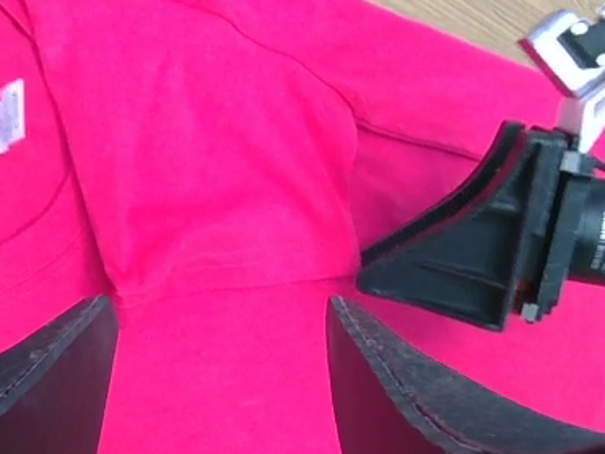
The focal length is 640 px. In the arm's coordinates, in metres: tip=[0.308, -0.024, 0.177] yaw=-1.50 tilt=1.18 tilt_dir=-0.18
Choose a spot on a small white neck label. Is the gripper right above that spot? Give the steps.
Small white neck label: pixel (7, 109)
Spot straight below the gripper: (48, 345)
Error right in the picture ≈ -0.030 m
Error up in the picture ≈ 0.096 m
Picture right, in the arm's axes = (cos(yaw), sin(yaw)) = (cos(-1.50), sin(-1.50)) = (0.071, -0.997)
Picture up, in the arm's axes = (-sin(yaw), cos(yaw)) = (0.997, 0.071)
Move = error right · picture right + error up · picture up = -0.030 · (0.071, -0.997) + 0.096 · (0.997, 0.071) = (0.094, 0.037) m
New position = tip + move = (0.308, -0.024) + (0.094, 0.037) = (0.402, 0.013) m
Length of the move = √(0.094² + 0.037²) = 0.101 m
Lined up (within 0.02 m)? 0.101 ≥ 0.02, so no
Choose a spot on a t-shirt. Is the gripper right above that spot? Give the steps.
T-shirt: pixel (235, 121)
Spot straight below the gripper: (48, 345)
Error right in the picture ≈ 0.091 m
Error up in the picture ≈ 0.124 m
Picture right, in the arm's axes = (cos(yaw), sin(yaw)) = (cos(-1.50), sin(-1.50)) = (0.071, -0.997)
Picture up, in the arm's axes = (-sin(yaw), cos(yaw)) = (0.997, 0.071)
Move = error right · picture right + error up · picture up = 0.091 · (0.071, -0.997) + 0.124 · (0.997, 0.071) = (0.130, -0.082) m
New position = tip + move = (0.308, -0.024) + (0.130, -0.082) = (0.438, -0.106) m
Length of the move = √(0.130² + (-0.082)²) = 0.154 m
Lined up (within 0.02 m)? 0.154 ≥ 0.02, so no
